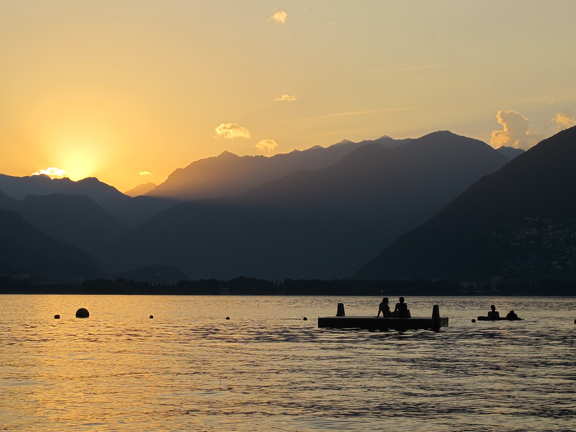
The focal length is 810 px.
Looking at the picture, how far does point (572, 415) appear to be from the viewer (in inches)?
1226

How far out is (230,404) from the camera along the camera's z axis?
34.1m

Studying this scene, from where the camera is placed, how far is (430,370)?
47.4 meters

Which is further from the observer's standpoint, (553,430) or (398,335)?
(398,335)

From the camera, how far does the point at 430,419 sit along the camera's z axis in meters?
30.3

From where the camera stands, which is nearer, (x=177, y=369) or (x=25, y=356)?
(x=177, y=369)

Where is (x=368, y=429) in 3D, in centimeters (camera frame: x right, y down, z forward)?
(280, 744, 2827)

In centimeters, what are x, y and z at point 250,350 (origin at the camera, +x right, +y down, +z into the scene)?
(-288, 1040, 6287)

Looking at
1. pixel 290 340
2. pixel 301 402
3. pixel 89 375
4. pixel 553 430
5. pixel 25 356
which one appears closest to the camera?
pixel 553 430

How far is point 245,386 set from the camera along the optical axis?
130 ft

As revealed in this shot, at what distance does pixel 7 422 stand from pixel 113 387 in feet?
32.8

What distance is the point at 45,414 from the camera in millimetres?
31558

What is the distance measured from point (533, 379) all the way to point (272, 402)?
15899 millimetres

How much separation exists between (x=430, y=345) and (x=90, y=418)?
137 feet

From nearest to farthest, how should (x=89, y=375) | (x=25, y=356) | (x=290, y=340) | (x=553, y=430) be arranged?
(x=553, y=430), (x=89, y=375), (x=25, y=356), (x=290, y=340)

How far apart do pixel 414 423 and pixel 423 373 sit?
16997 millimetres

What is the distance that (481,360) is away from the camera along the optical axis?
5419 centimetres

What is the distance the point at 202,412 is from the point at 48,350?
3400 cm

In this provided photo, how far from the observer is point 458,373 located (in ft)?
151

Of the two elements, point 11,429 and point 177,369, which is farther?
point 177,369

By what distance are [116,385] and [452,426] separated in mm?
18600

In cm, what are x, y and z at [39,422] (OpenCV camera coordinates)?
(-910, 758, 2973)

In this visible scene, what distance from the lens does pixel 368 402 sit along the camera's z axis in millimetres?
34469
